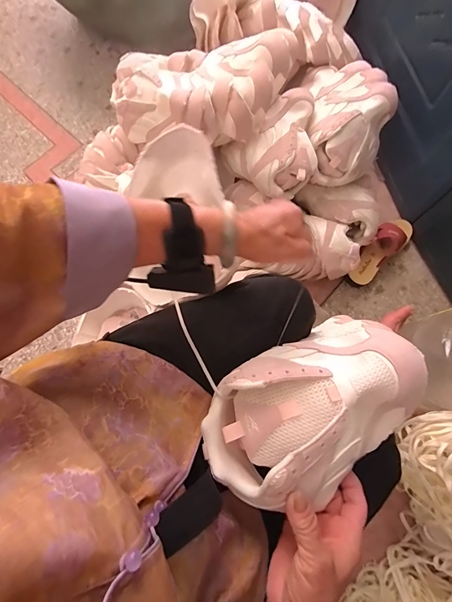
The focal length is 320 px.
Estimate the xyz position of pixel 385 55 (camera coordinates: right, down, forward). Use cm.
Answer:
(40.0, -61.6, 80.8)

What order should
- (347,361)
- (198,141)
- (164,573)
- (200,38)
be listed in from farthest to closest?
(200,38) → (198,141) → (347,361) → (164,573)

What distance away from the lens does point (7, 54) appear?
3.535ft

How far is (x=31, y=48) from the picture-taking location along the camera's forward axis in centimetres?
107.9

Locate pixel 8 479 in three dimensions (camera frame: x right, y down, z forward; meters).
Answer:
(-0.121, 0.099, 0.179)

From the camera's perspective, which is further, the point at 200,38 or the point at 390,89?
the point at 200,38

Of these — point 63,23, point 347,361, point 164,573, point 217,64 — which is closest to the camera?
point 164,573

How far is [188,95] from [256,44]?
0.578ft

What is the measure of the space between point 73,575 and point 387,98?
868 mm

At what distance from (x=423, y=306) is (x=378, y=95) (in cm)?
51.7

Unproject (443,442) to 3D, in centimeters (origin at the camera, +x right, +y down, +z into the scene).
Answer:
(37.3, 24.4, 55.4)

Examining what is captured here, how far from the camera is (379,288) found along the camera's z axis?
2.807 ft

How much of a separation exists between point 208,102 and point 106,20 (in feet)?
1.85

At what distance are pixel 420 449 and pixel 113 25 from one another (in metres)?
1.27

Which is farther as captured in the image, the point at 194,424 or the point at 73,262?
the point at 194,424

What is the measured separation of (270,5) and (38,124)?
0.73 meters

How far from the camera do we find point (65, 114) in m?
1.00

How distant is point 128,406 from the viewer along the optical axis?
0.33 meters

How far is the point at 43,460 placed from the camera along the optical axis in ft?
0.66

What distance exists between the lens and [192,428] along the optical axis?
352 millimetres

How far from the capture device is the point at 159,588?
0.20 m

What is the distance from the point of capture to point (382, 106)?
0.68 metres
